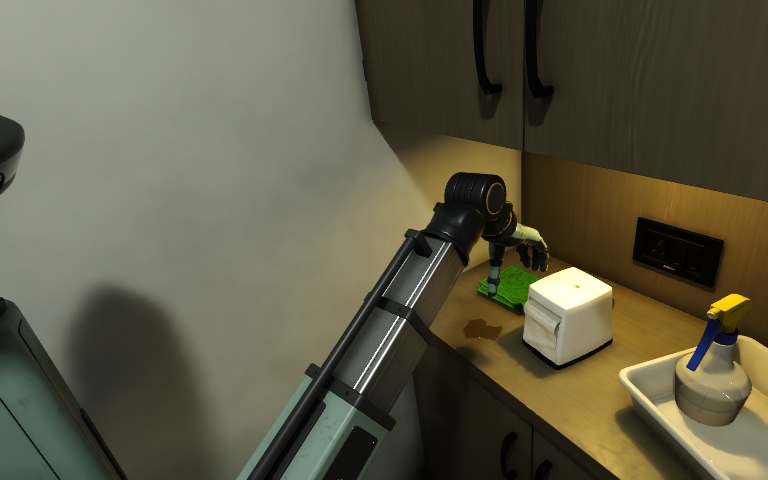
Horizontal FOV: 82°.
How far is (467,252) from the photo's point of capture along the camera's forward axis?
2.005 feet

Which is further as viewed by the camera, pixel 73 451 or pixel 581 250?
pixel 581 250

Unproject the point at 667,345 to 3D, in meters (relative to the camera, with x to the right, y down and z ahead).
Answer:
(0.576, 0.214, 0.895)

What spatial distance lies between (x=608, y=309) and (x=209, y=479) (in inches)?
37.44

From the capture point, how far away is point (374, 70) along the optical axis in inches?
33.80

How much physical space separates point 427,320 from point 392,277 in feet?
0.282

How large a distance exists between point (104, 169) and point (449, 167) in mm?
727

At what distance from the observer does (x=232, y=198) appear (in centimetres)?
83.4

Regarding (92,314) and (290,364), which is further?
(290,364)

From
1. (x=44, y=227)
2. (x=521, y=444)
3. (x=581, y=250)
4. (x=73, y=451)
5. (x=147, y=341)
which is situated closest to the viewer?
(x=73, y=451)

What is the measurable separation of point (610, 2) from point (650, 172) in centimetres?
17.9

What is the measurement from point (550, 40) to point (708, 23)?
0.543 feet

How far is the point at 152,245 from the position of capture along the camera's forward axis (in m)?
0.785

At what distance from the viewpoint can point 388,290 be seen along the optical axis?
58.7 cm

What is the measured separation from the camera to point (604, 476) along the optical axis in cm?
69.6

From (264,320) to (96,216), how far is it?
1.246 ft

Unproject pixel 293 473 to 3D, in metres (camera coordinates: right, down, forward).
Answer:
(-0.097, 0.250, 0.471)

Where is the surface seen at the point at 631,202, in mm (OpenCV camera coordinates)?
(557, -84, 991)

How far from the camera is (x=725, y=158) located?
407mm

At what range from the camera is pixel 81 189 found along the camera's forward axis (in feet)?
2.302

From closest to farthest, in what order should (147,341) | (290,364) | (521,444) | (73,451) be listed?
1. (73,451)
2. (147,341)
3. (521,444)
4. (290,364)

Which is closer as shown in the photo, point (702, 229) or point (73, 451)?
point (73, 451)

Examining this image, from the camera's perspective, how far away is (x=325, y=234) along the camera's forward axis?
3.174ft
